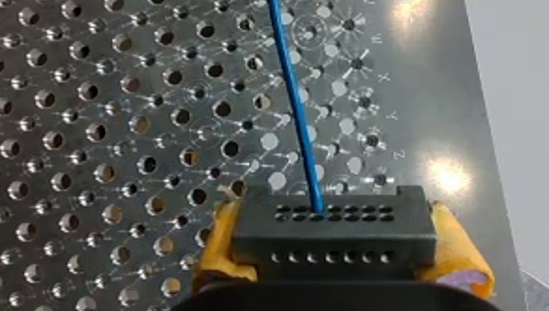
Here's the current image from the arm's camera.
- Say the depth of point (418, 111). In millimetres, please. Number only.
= 281
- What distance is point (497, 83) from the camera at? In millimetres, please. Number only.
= 293
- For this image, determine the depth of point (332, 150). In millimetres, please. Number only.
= 282
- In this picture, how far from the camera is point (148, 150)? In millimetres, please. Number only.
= 279
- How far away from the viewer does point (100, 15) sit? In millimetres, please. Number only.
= 280
